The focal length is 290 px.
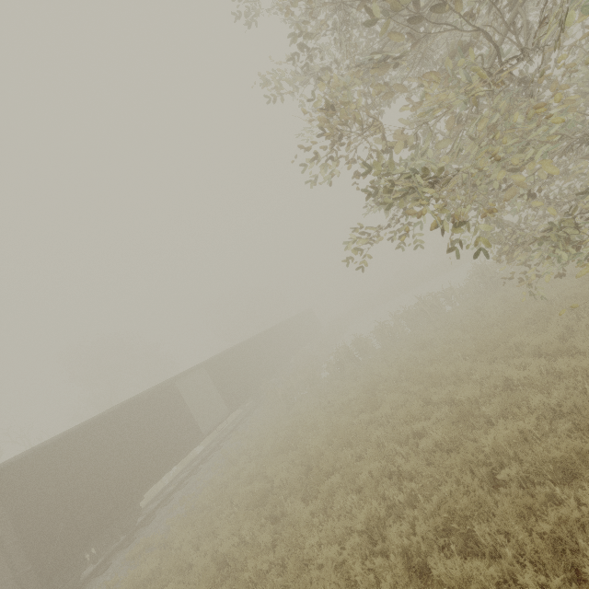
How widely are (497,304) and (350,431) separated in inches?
370

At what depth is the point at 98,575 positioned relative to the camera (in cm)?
1012

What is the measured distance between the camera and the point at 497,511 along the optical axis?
4.68 metres

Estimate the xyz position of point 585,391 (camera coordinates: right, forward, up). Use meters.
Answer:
(5.82, 5.89, -1.94)

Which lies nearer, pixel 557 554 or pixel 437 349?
pixel 557 554

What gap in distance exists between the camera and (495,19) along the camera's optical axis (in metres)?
4.98

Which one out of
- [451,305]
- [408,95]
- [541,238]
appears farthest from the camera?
[451,305]

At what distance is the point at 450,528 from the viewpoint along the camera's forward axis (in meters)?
5.16

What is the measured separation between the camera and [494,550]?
428 cm

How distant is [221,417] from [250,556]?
1309 centimetres

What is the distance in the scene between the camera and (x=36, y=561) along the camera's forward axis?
876cm

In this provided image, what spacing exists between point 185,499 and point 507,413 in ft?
41.2

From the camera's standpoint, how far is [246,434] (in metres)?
16.6

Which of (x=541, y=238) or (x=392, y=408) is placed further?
(x=392, y=408)

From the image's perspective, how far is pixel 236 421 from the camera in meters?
21.5

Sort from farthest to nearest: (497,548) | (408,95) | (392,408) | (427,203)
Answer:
1. (392,408)
2. (408,95)
3. (497,548)
4. (427,203)

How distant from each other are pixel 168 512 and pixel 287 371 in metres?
19.6

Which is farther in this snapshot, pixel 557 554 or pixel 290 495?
pixel 290 495

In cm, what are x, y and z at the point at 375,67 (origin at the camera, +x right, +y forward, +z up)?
(137, 503, 387)

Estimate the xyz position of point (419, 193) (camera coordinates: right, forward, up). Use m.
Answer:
(1.56, 3.69, 1.26)

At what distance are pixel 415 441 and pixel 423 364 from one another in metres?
5.51

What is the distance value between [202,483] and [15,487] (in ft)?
22.5

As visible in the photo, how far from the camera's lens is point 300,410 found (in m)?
15.7
